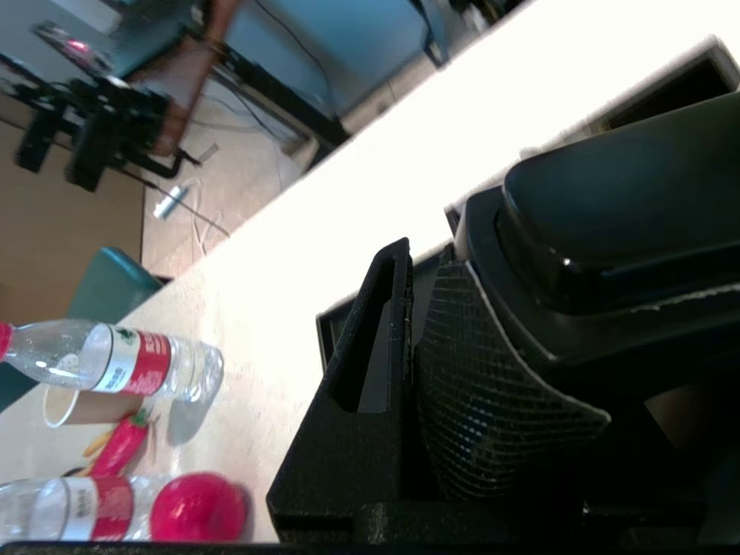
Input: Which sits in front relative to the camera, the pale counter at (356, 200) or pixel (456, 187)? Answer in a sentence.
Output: Comparing the pale counter at (356, 200) and pixel (456, 187), the smaller distance from the camera belongs to pixel (456, 187).
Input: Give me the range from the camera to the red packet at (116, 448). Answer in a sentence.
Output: From the lens, the red packet at (116, 448) is about 61.1 centimeters away.
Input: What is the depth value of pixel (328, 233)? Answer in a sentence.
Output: From where the picture was taken, pixel (328, 233) is about 52.8 centimeters away.
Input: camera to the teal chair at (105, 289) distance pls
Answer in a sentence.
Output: The distance between the lens and the teal chair at (105, 289) is 146.7 centimeters.
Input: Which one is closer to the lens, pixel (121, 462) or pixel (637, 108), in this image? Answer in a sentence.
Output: Depth-wise, of pixel (121, 462) and pixel (637, 108), the nearer is pixel (637, 108).
